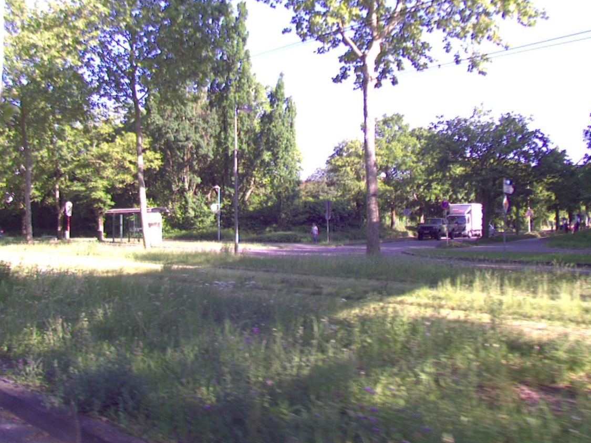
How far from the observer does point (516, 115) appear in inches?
1448

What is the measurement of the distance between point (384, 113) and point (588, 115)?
80.1 feet

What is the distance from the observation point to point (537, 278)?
11.5 metres

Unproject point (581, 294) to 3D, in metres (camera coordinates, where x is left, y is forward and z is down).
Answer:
(-5.09, 9.54, 1.26)

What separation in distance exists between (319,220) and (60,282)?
1521 inches

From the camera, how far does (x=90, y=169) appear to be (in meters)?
50.8

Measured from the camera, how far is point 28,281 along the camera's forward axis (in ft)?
31.7

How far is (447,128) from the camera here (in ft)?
140

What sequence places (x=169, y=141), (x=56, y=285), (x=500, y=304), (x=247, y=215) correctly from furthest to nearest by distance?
(x=247, y=215)
(x=169, y=141)
(x=56, y=285)
(x=500, y=304)

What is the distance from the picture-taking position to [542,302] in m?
8.12

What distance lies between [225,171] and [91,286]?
41.5 metres

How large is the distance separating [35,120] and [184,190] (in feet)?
56.7

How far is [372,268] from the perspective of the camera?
543 inches

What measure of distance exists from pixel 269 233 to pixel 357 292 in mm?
37426

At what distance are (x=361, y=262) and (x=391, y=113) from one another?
1876 inches

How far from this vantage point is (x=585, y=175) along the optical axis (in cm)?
3533

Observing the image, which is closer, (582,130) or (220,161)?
(582,130)

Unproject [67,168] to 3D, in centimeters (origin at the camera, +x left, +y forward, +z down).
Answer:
(1919, 4338, -432)

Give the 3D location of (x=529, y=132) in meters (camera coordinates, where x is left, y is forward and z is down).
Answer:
(-17.28, 39.35, -6.44)

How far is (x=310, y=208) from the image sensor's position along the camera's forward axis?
4787 cm

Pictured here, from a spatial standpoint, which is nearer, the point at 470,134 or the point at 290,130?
the point at 470,134

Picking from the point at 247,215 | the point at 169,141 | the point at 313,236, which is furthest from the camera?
the point at 247,215

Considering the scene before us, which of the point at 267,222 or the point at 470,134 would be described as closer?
the point at 470,134
